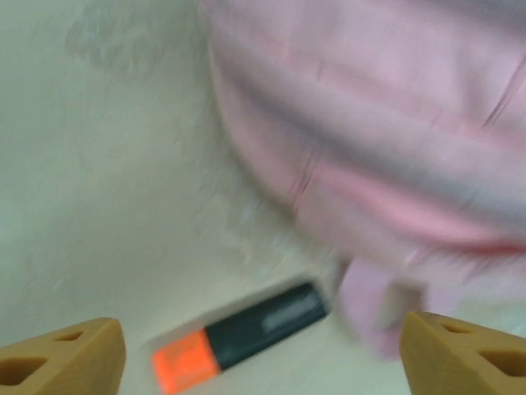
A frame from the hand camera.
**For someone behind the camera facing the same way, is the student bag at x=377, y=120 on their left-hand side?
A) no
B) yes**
A)

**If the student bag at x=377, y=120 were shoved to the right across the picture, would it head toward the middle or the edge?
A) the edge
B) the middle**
A)

